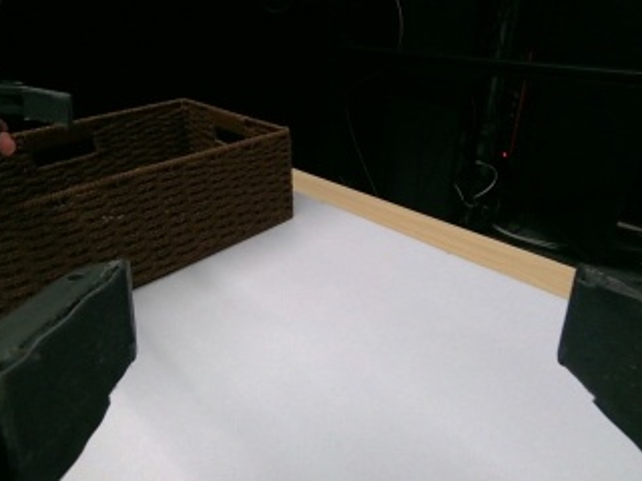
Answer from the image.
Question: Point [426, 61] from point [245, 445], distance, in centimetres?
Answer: about 110.7 centimetres

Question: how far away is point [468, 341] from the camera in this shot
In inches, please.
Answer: about 15.0 inches

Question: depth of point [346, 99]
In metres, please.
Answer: about 1.356 metres

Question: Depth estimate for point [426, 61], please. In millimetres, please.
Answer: about 1158 millimetres

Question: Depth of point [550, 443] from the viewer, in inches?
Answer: about 11.7 inches

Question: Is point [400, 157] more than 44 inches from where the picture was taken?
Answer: yes

